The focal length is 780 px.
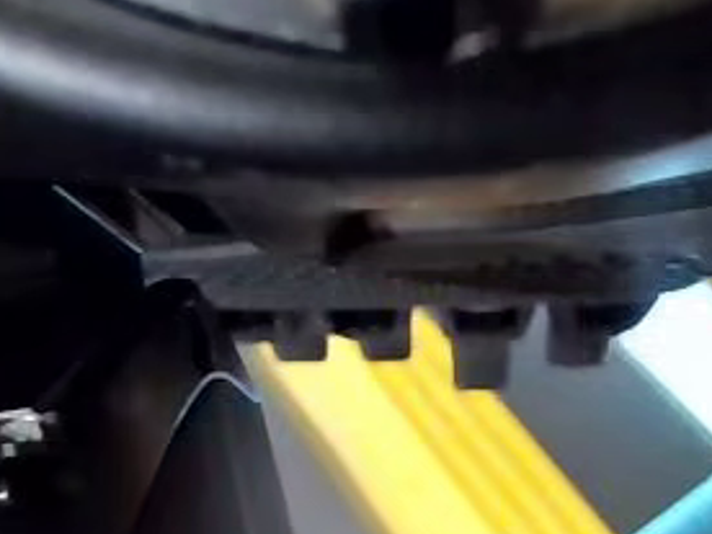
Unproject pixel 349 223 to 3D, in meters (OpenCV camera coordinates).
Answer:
(0.000, -0.003, 0.067)

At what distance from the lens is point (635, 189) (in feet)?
0.21

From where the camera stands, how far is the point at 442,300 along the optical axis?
0.09 metres

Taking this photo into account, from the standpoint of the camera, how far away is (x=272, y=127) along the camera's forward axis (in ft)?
0.19

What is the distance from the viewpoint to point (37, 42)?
0.179 ft

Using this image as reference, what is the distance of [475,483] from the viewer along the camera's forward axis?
31.7cm

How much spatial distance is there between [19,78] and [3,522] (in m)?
0.03

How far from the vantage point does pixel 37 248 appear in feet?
0.23

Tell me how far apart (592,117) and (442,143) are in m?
0.01

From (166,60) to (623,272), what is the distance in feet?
0.16

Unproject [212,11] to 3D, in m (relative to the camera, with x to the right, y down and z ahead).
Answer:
(-0.010, -0.017, 0.057)

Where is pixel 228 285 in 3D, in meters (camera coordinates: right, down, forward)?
(-0.014, 0.002, 0.086)

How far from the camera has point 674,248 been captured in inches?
2.93

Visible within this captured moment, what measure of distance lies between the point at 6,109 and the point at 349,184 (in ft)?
0.08

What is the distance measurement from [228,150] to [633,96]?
0.096 feet

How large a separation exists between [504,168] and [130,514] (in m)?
0.04

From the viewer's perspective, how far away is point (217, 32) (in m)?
0.06

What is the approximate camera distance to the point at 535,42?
5.9 cm
